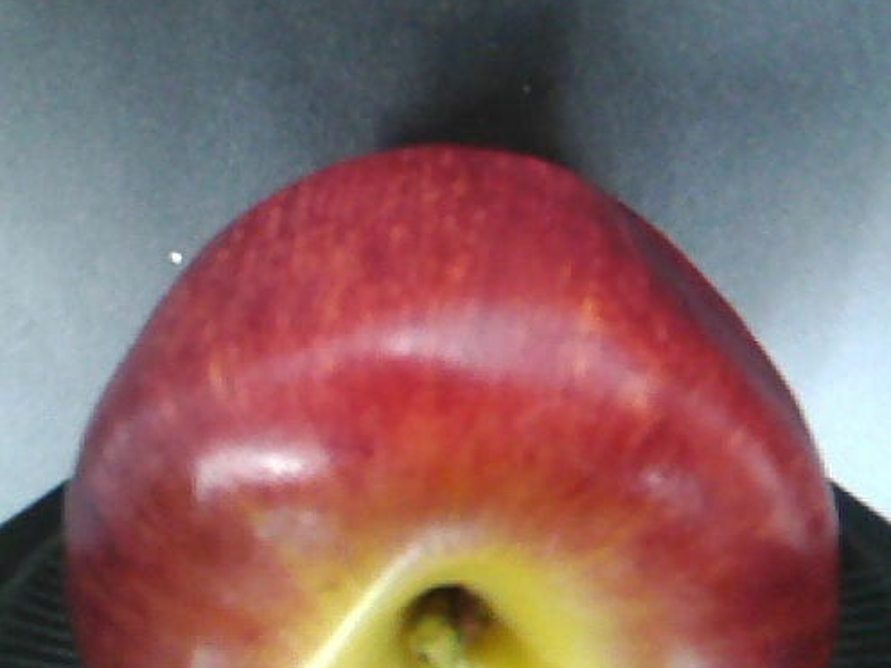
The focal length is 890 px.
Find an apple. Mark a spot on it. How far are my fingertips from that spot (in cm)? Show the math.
Where the fingertips would meet: pixel (467, 513), depth ≈ 12.0 cm
Apple: pixel (446, 473), depth ≈ 7.5 cm
Forward = object depth − fingertip depth = 7.5 − 12.0 = -4.5 cm
Right of the fingertips ≈ -0.2 cm
Down from the fingertips ≈ -1.5 cm
Total distance = √(forward² + right² + down²) = √((-4.5)² + (-0.2)² + (-1.5)²) = 4.7 cm
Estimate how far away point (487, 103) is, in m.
0.139
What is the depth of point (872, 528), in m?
0.097
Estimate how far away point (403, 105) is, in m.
0.139
